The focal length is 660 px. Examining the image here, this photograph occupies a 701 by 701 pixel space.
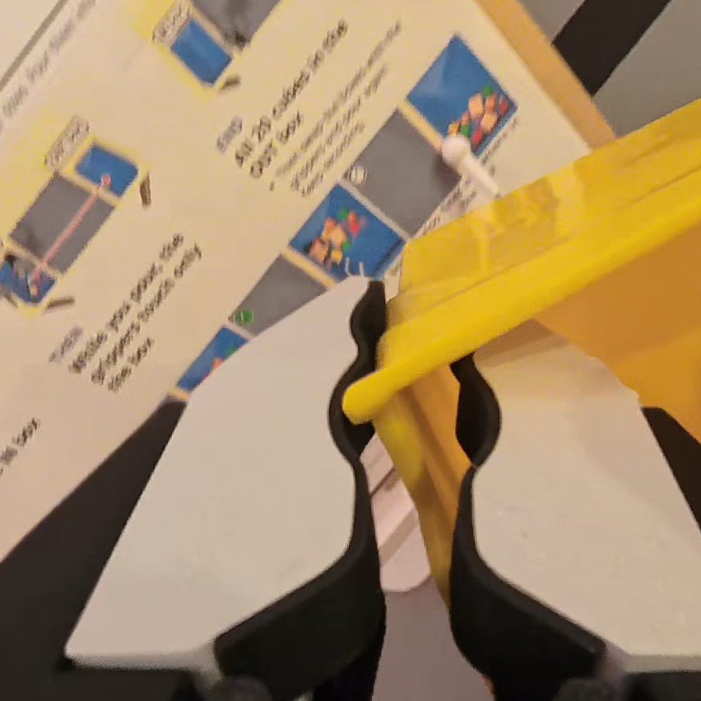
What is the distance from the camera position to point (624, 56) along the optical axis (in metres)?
0.432

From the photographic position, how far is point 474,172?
0.236m

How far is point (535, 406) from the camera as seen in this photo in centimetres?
9.1

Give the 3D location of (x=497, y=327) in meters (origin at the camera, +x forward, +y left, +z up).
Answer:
(0.094, -0.022, 0.004)

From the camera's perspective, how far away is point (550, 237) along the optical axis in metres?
0.106

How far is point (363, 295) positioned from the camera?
0.386ft

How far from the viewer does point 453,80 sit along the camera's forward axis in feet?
0.754

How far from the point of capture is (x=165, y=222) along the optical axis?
22.1 cm

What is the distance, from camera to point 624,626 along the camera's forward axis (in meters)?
0.063

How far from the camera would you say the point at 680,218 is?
0.285 feet
